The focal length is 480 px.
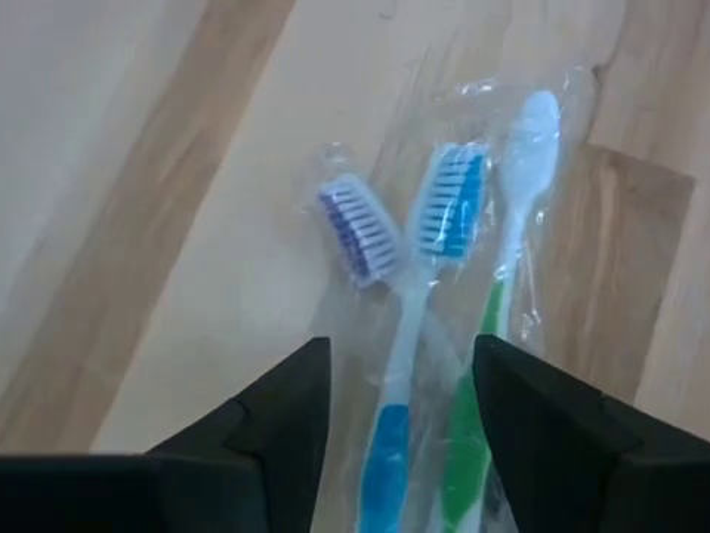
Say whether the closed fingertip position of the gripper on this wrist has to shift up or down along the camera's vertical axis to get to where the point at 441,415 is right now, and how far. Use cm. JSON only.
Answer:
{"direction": "down", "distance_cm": 1.9}

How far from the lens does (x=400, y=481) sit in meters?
0.122

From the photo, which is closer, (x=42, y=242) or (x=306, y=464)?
(x=306, y=464)

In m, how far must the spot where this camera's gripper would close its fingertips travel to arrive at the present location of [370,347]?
0.024

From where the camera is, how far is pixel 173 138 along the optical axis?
148 mm

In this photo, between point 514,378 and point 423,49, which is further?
point 423,49

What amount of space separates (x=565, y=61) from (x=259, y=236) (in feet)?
0.347

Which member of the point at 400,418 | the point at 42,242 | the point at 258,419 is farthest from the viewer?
the point at 42,242

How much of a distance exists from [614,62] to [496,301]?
0.082 m

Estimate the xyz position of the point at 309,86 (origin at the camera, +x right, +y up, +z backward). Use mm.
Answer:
(-14, 55, -148)

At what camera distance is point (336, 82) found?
5.82 inches

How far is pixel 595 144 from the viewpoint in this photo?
0.137 metres

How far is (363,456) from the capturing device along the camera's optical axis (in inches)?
4.96

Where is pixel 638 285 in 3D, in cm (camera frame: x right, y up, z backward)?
(7.8, -0.5, -12.9)

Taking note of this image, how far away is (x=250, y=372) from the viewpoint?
13.3 cm

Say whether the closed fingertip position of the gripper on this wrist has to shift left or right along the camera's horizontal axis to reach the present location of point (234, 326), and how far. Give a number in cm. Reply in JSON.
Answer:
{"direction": "left", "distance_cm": 4.6}

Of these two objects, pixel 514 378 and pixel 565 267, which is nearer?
pixel 514 378

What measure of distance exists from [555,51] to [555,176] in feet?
0.133

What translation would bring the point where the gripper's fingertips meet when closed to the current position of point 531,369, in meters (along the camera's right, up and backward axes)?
(0.020, 0.002, 0.024)

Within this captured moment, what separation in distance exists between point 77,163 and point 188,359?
0.071 metres

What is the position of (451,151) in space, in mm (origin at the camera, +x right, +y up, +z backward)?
(28, 33, -140)

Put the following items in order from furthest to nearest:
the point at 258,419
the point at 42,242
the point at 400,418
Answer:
the point at 42,242
the point at 400,418
the point at 258,419

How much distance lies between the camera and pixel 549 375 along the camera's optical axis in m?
0.083

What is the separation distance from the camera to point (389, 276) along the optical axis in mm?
133

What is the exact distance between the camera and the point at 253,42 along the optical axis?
0.502 feet

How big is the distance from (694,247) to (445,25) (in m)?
0.098

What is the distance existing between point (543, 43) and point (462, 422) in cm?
11.5
